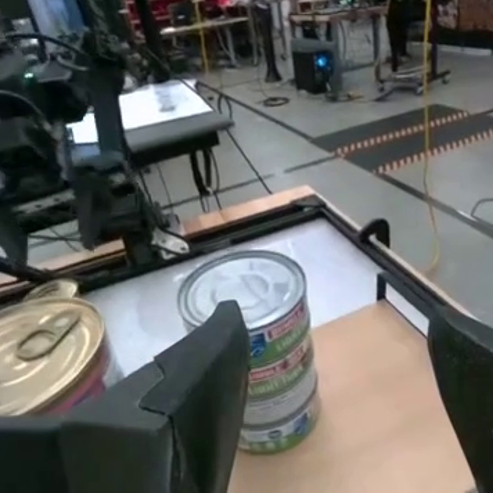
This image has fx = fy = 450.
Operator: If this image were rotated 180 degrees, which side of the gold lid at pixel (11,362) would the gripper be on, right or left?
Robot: Left.
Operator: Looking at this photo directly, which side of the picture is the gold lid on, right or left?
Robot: Left.
